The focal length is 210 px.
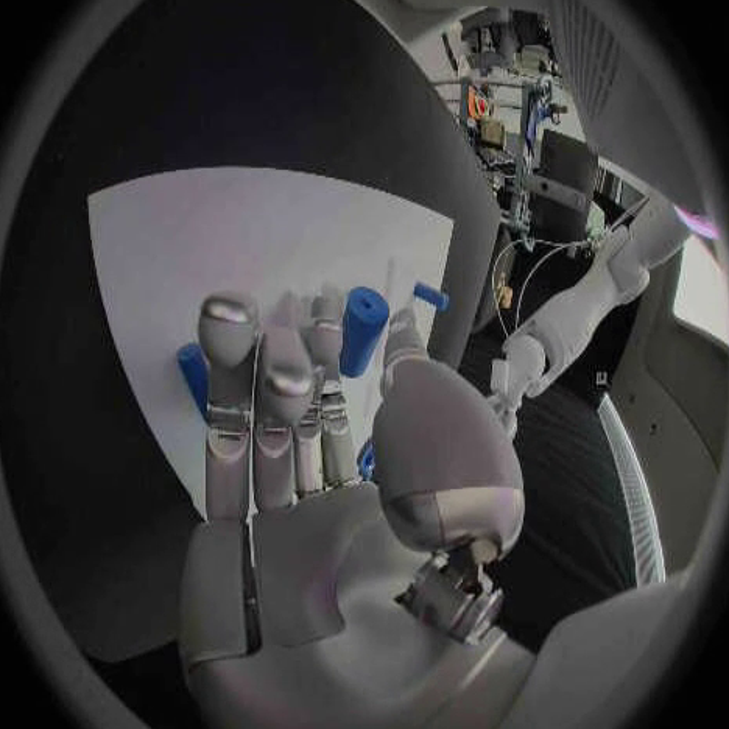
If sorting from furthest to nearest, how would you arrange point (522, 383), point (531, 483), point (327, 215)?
1. point (531, 483)
2. point (522, 383)
3. point (327, 215)

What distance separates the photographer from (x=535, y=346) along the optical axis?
311mm

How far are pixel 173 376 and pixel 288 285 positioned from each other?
0.088 metres

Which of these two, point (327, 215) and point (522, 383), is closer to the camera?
point (327, 215)

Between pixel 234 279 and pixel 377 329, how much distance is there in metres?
0.101

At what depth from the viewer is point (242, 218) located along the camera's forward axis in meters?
0.094

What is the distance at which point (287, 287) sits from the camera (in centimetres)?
13.3

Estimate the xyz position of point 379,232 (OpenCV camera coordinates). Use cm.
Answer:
(1.4, -9.6, 17.7)

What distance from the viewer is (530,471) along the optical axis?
105.9cm

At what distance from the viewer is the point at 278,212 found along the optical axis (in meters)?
0.108

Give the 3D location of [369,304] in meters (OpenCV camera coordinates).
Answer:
(0.004, -0.036, 0.157)

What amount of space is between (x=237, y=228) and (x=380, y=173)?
126 millimetres

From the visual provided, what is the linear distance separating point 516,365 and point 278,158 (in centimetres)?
42.3

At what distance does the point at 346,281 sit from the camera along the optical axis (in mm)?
170

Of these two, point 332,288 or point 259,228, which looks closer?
point 259,228

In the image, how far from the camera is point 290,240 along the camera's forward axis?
0.399ft

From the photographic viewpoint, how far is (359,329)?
0.507ft

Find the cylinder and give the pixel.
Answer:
[362, 331]
